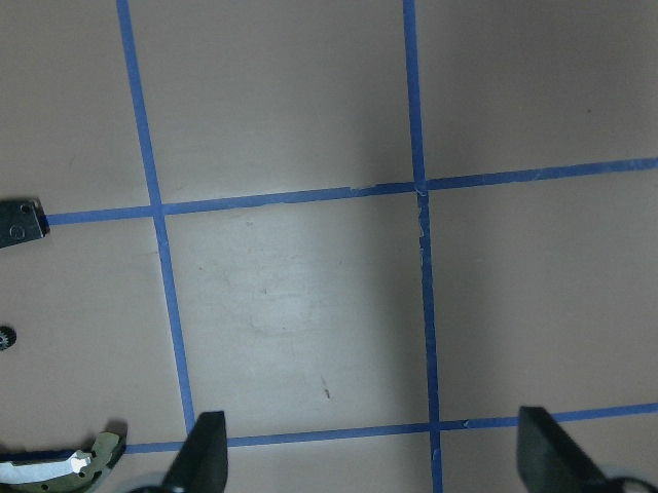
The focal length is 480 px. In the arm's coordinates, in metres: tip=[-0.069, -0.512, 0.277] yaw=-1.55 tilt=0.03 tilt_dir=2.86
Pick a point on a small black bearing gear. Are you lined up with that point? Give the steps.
Small black bearing gear: at (7, 334)
Spot straight below the gripper: (350, 265)
Error right in the picture ≈ -0.334 m
Error up in the picture ≈ -0.061 m
Picture right, in the arm's axes = (cos(yaw), sin(yaw)) = (cos(-1.55), sin(-1.55)) = (0.021, -1.000)
Picture up, in the arm's axes = (-sin(yaw), cos(yaw)) = (1.000, 0.021)
Move = error right · picture right + error up · picture up = -0.334 · (0.021, -1.000) + (-0.061) · (1.000, 0.021) = (-0.068, 0.333) m
Goal = tip + move = (-0.069, -0.512) + (-0.068, 0.333) = (-0.137, -0.179) m
Length of the move = √((-0.068)² + 0.333²) = 0.340 m
Lined up (within 0.02 m)? 0.340 ≥ 0.02, so no
